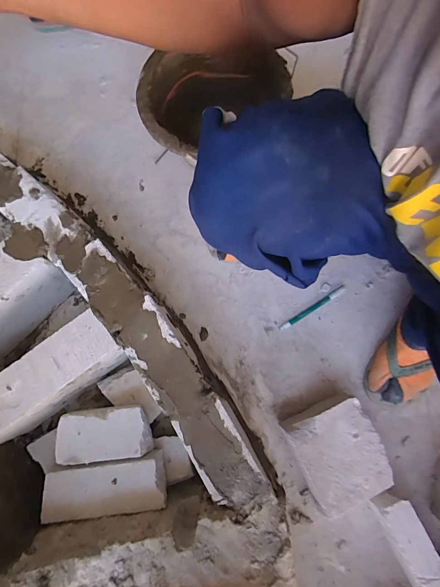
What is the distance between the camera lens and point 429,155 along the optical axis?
0.246 m

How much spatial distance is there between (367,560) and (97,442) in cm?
48.4

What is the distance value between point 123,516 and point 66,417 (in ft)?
0.561

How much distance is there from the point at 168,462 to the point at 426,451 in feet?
1.465

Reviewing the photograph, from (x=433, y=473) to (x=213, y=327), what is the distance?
1.491 feet

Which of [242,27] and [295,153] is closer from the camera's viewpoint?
[295,153]

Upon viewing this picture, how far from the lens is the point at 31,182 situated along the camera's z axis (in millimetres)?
553

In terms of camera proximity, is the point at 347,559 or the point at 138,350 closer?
the point at 138,350

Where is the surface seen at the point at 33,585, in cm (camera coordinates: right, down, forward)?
(-23.1, 36.1, 41.6)

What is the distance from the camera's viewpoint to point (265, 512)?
439 mm

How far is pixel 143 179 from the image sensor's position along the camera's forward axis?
28.40 inches

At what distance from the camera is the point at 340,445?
1.740 ft

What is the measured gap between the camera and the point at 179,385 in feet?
1.582

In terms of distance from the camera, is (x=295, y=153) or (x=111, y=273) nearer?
(x=295, y=153)

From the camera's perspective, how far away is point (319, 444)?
53.1 cm

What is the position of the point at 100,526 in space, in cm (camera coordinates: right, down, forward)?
(-17.3, 33.9, 48.9)

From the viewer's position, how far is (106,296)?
50.9 centimetres

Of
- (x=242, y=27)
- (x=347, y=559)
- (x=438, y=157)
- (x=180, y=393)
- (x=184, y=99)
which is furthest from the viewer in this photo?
(x=184, y=99)

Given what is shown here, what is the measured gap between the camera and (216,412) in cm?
47.7

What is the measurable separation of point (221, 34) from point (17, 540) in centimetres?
68.2

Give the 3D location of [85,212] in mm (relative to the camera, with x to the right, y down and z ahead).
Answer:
(-283, -170, 709)

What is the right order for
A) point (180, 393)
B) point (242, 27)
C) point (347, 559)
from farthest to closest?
point (347, 559) → point (180, 393) → point (242, 27)

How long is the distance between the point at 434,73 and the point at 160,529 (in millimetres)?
555
